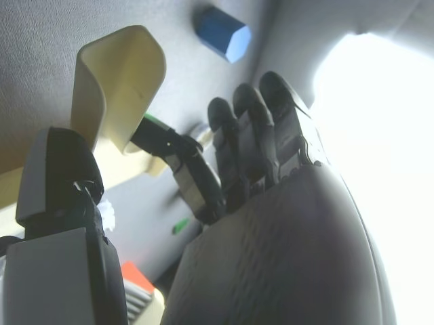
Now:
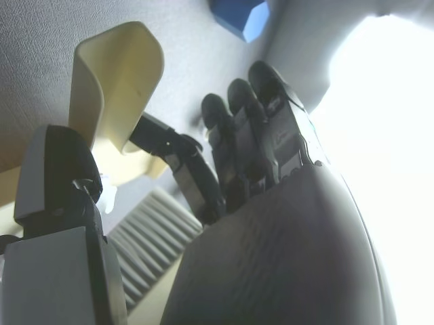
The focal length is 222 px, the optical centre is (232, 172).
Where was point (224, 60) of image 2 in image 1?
[212, 77]
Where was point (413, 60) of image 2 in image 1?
[390, 76]
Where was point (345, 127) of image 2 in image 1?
[332, 138]
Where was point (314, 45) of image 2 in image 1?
[299, 61]
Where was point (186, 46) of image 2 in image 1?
[174, 67]
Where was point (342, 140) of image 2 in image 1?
[329, 150]
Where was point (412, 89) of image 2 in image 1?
[392, 103]
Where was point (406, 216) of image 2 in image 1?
[395, 223]
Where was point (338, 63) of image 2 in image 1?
[322, 78]
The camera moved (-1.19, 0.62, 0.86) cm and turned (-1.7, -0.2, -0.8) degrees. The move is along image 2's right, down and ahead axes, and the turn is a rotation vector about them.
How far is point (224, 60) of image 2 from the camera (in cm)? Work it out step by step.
In image 1: (212, 77)
Lens distortion: small
Without the rotation = (212, 77) rotated by (1.7, 0.2, 0.8) degrees = (214, 69)
Disparity in x = 214 - 224 = -10 px
Pixels from centre = 214 - 232 = -18 px
Depth = (focal length × move right - pixels from centre × move ahead) / disparity = (222 × (-1.19) - (-18) × 0.86) / (-10) = (-264.18 - (-15.48)) / (-10) = -248.7 / (-10) = 24.9 cm
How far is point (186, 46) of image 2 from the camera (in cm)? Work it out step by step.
In image 1: (174, 67)
Lens distortion: small
Without the rotation = (174, 67) rotated by (1.7, 0.2, 0.8) degrees = (176, 58)
Disparity in y = 58 - 46 = 12 px
Pixels from centre = 58 - 172 = -114 px
Depth = (focal length × move down - pixels from centre × move ahead) / disparity = (222 × 0.62 - (-114) × 0.86) / 12 = (137.64 - (-98.04)) / 12 = 235.68 / 12 = 19.6 cm
